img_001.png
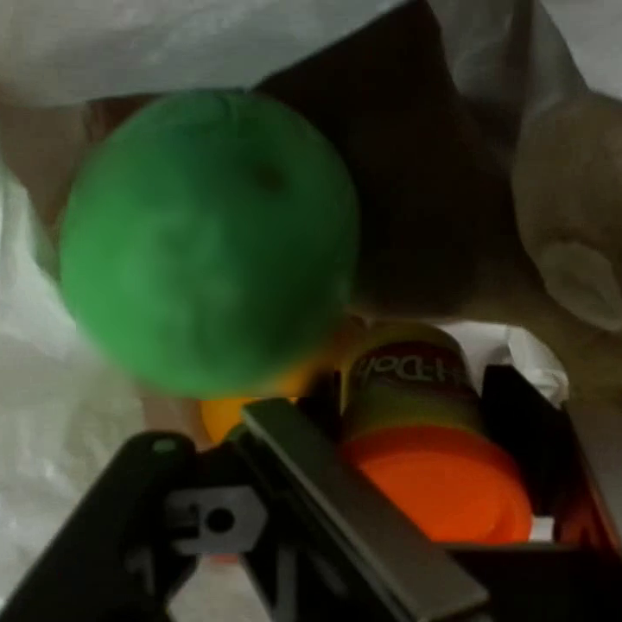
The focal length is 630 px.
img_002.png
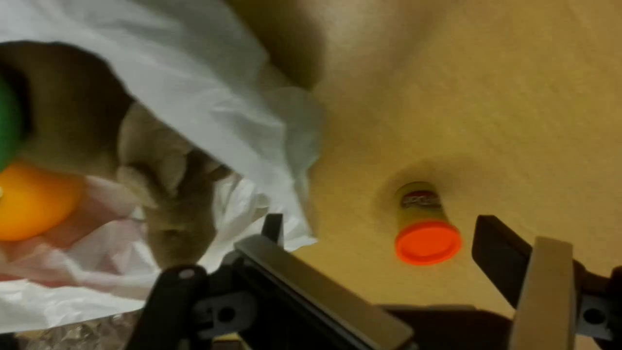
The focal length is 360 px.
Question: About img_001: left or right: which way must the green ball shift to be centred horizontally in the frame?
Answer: right

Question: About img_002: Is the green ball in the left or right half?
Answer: left

